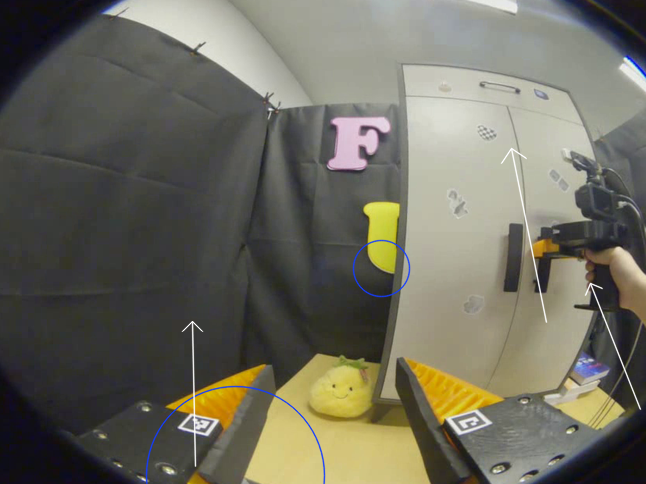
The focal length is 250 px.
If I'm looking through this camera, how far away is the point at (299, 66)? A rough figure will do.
2.09 metres
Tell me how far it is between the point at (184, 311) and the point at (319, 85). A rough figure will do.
2.95 metres
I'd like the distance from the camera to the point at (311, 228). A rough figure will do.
1.10 metres
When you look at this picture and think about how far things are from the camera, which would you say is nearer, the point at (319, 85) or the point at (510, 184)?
the point at (510, 184)
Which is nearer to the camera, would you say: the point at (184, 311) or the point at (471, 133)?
the point at (471, 133)
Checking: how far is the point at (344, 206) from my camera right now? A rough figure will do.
1.07 metres
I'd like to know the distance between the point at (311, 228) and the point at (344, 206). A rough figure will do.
0.18 metres
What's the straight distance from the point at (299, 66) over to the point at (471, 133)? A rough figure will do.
2.58 metres
